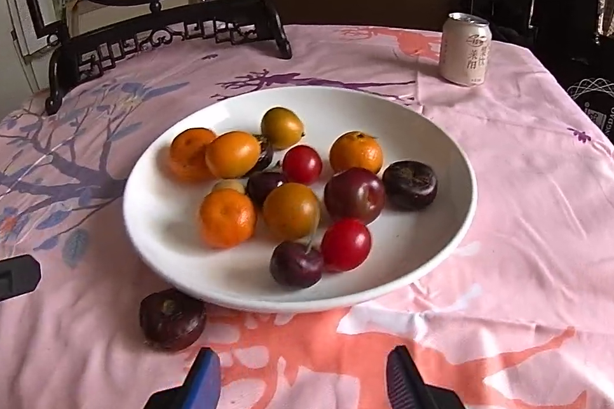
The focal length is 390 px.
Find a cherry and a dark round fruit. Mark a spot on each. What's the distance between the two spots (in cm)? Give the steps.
Cherry: at (295, 263), depth ≈ 22.2 cm
Dark round fruit: at (171, 319), depth ≈ 20.6 cm
Difference across the image ≈ 7.5 cm
Depth difference = 22.2 − 20.6 = 1.6 cm
Distance = √(difference across the image² + depth difference²) = √(7.5² + 1.6²) = 7.7 cm
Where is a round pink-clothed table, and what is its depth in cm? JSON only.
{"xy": [565, 288], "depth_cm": 22.2}
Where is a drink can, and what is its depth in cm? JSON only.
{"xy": [465, 49], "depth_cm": 40.9}
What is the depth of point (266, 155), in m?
0.303
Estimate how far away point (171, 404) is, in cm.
9.0
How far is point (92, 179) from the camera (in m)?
0.335
